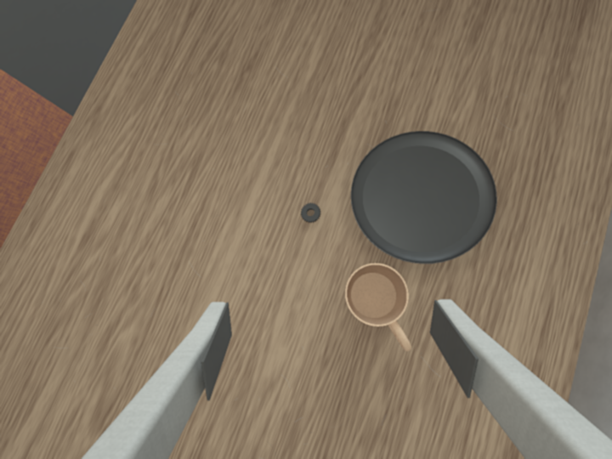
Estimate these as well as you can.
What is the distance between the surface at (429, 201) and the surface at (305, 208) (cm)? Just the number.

19.0

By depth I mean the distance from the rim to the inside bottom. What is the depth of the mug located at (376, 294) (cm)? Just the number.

6.6

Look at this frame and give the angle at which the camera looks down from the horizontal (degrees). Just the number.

74

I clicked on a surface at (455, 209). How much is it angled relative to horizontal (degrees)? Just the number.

0

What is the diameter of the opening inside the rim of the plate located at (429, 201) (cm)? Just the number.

20.6

